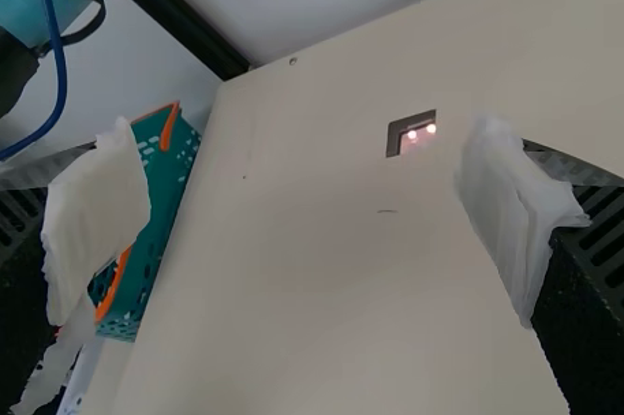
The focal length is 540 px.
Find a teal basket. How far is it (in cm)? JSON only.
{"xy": [167, 142], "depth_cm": 82.4}
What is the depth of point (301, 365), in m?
0.533
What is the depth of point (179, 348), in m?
0.649
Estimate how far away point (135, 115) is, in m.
1.114
